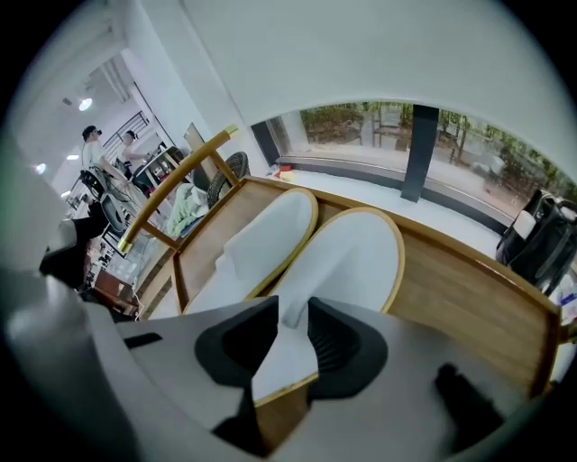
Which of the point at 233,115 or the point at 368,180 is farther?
the point at 233,115

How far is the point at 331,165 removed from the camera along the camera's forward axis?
69.7 centimetres

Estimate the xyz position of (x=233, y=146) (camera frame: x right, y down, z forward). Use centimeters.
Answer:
(-37.7, -54.9, 76.2)

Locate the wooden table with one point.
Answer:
[469, 289]

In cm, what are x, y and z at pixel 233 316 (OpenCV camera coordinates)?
(-3.4, 5.0, 6.9)

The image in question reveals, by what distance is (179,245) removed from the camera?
302 mm

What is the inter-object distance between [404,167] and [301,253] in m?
0.703

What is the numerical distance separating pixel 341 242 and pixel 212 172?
1278 millimetres

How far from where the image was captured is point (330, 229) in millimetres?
147

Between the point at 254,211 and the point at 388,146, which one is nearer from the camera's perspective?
the point at 254,211

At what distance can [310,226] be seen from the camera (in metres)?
0.171

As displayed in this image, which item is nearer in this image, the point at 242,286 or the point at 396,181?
the point at 242,286

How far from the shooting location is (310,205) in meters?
0.182

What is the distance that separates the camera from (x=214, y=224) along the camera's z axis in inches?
11.79

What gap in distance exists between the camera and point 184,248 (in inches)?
11.85

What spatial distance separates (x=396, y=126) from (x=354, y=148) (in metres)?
0.272

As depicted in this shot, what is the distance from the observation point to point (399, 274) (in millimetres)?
108

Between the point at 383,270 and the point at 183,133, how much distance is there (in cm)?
193.8
